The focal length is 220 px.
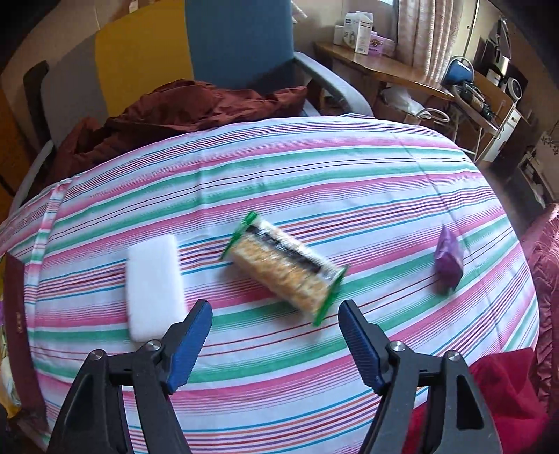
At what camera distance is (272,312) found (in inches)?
7.05

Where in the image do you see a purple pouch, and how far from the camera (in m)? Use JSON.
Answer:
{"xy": [447, 262], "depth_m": 0.172}

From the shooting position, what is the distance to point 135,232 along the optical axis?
21.6 cm

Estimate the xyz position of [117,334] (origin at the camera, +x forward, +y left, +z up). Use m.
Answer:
(0.161, 0.159, -0.091)

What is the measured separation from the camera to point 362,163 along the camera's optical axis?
10.54 inches

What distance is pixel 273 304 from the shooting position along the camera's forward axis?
18.3cm

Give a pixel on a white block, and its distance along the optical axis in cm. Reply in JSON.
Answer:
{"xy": [153, 279], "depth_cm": 17.3}

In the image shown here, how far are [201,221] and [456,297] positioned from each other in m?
0.304

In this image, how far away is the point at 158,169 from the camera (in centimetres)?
26.3

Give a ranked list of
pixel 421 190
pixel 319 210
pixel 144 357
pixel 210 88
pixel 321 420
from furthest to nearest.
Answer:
pixel 210 88
pixel 421 190
pixel 319 210
pixel 321 420
pixel 144 357

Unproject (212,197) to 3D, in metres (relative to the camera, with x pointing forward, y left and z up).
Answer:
(0.237, 0.071, 0.054)

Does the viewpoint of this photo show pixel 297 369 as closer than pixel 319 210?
Yes

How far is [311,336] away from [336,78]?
25.09 inches

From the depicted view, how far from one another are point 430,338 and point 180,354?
220 millimetres

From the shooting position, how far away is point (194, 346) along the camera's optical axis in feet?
0.282

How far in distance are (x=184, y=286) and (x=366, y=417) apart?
8.21 inches

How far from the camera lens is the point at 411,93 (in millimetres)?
625

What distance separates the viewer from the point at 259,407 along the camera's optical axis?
0.138 metres

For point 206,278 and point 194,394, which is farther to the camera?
point 206,278

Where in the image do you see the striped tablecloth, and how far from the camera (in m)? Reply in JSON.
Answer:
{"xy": [314, 167], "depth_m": 0.260}

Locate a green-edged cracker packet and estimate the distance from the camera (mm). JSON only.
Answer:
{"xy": [285, 268], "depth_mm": 178}
